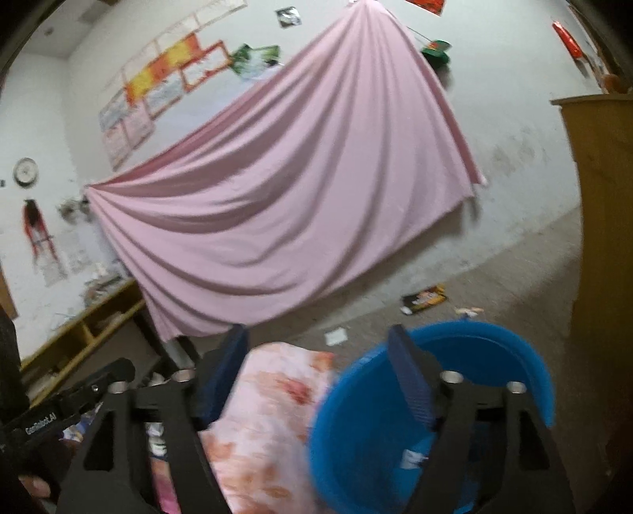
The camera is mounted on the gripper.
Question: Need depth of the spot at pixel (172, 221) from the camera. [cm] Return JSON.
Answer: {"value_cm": 102.4}

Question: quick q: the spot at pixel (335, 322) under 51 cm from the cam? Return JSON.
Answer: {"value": false}

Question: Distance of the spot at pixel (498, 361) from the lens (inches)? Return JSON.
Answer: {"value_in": 8.4}

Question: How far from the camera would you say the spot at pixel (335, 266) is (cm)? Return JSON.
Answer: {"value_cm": 102.5}

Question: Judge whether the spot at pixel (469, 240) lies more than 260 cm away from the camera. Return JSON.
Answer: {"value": false}

